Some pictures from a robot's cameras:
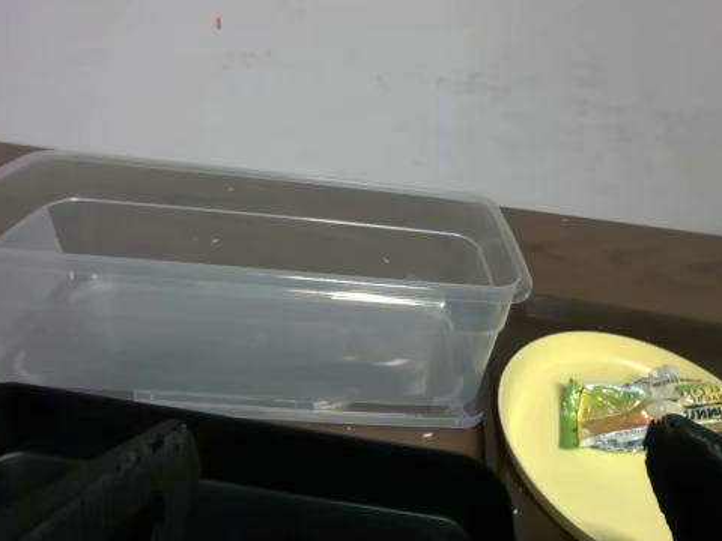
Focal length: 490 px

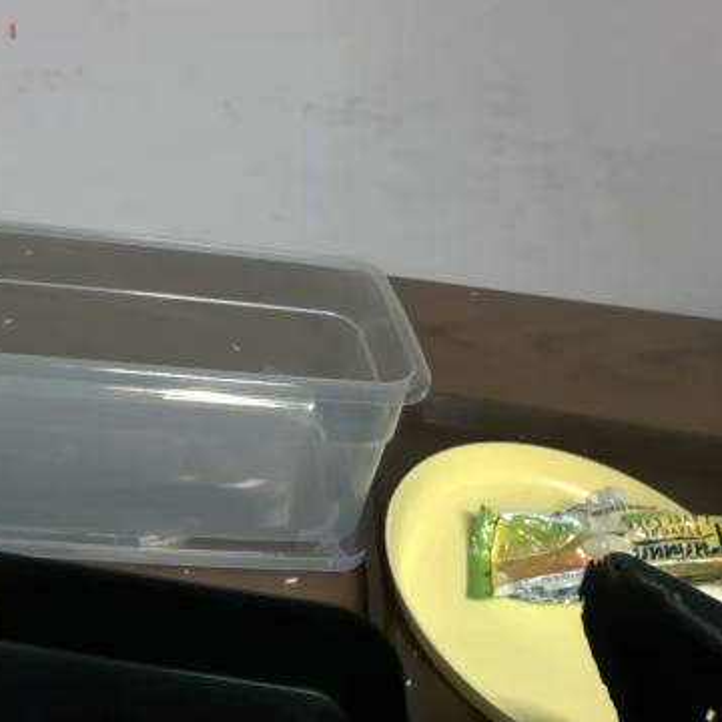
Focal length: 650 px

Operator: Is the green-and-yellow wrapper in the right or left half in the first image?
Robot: right
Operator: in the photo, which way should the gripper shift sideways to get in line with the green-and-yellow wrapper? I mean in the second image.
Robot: right
